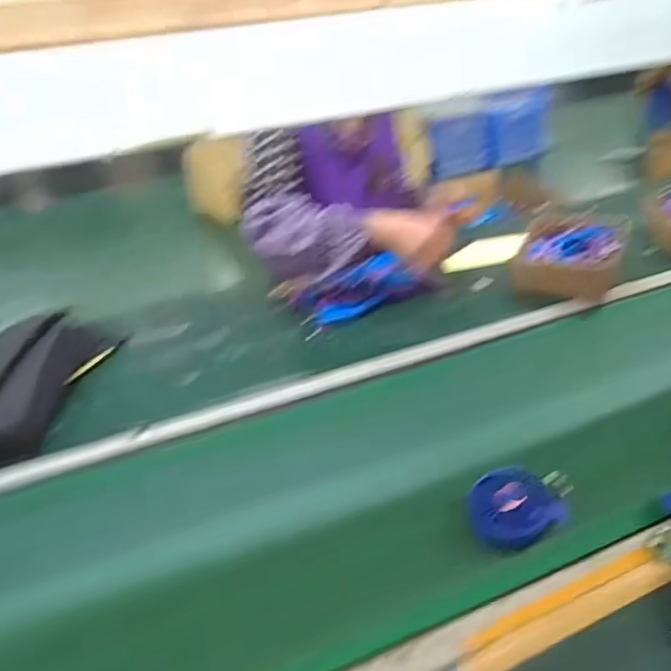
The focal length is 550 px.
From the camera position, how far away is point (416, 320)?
3.441ft

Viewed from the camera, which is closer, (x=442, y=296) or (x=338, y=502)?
(x=338, y=502)

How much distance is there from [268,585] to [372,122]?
36.04 inches

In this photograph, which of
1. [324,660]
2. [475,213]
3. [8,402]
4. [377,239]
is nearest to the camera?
[324,660]

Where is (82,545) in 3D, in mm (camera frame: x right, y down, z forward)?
(-256, 221, 640)

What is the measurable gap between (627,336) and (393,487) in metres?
0.87

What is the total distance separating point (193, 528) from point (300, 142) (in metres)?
0.73

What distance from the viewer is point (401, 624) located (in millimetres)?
676

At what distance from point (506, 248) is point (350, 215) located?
0.31 m

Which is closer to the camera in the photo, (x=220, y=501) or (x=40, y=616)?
(x=40, y=616)

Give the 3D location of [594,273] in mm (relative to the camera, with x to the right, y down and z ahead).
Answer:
(474, -113, 937)

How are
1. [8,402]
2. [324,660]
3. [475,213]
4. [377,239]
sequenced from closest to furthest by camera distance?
[324,660]
[8,402]
[377,239]
[475,213]

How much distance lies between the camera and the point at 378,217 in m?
0.98

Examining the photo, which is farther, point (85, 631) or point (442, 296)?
point (442, 296)

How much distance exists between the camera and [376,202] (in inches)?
47.18

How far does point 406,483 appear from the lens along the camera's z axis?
71.4 cm

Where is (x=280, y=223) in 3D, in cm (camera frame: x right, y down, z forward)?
(-8.4, -19.7, 100.0)

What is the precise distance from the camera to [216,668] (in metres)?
0.65

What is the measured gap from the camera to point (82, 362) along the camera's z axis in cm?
98.8

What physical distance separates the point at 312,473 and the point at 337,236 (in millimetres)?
427

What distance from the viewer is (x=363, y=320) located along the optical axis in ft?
3.37

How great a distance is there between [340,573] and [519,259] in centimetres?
62.0

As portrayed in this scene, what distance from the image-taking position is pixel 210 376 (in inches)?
37.24
